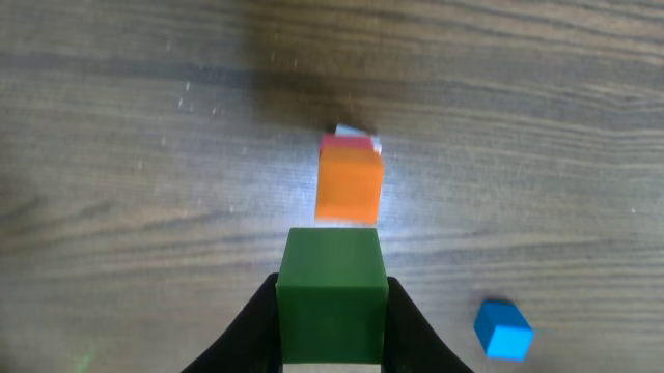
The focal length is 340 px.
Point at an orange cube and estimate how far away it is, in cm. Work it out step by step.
Pixel: (349, 185)
Endpoints: (346, 219), (353, 148)
Apparent span = sqrt((353 - 346)^2 + (219 - 148)^2) = 71 px
True span ≈ 3.2 cm
Depth = focal length * true span / apparent span = 340 * 3.2 / 71 = 15.3 cm
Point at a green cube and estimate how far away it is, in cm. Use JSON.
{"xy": [332, 285], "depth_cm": 8.1}
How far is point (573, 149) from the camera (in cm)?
20.5
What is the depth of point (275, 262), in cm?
24.0
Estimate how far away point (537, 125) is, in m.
0.20
